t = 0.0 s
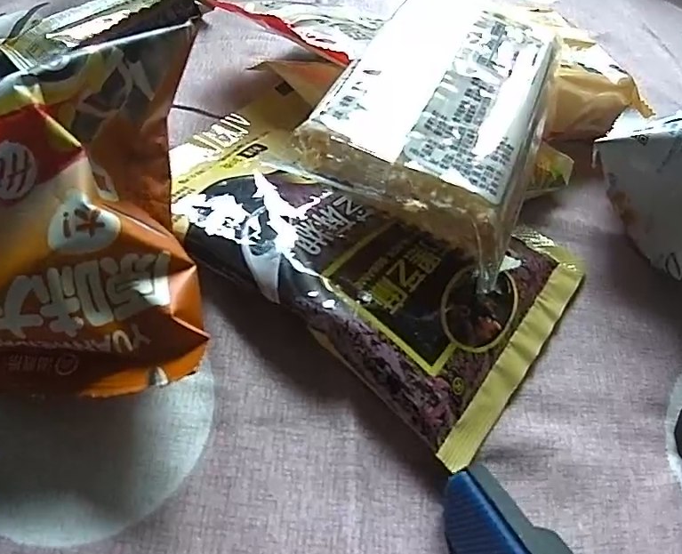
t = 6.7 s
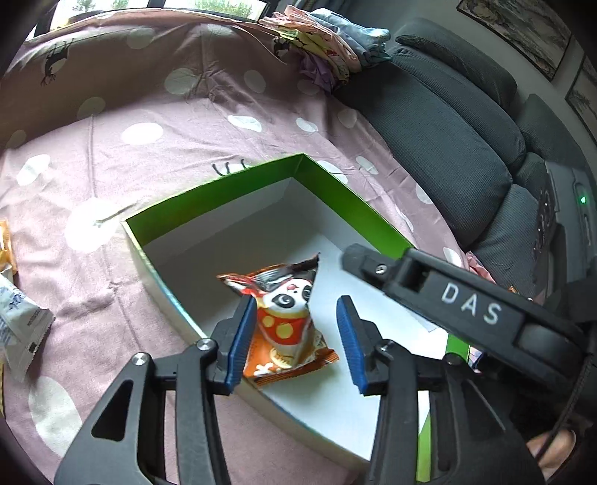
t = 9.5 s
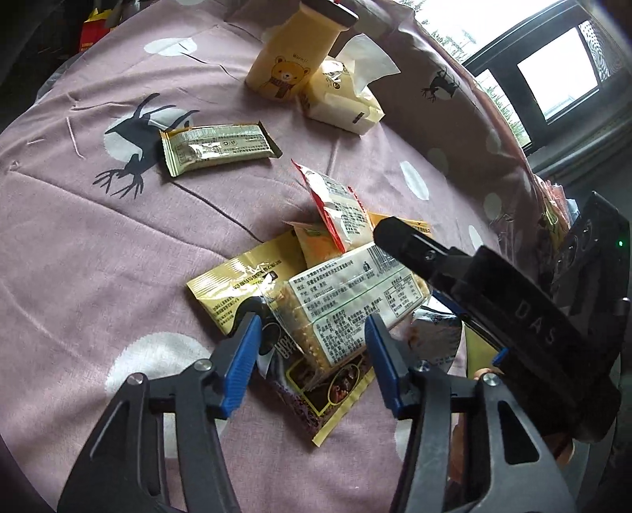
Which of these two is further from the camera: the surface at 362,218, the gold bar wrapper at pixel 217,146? The surface at 362,218
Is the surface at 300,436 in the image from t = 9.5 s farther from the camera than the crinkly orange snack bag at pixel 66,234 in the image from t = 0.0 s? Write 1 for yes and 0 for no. 1
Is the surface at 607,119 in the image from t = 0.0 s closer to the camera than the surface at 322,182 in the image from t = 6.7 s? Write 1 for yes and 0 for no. 1
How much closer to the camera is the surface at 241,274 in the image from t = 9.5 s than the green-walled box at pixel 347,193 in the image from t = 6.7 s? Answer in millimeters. 100 mm
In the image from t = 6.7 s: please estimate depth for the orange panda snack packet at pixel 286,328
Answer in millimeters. 136 mm
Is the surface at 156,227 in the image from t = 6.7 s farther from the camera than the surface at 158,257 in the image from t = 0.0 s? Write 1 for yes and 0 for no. 1
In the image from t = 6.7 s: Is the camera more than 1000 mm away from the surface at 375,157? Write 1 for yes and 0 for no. 0
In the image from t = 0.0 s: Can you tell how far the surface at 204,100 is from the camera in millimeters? 185 mm
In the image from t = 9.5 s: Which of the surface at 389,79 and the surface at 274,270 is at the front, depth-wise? The surface at 274,270
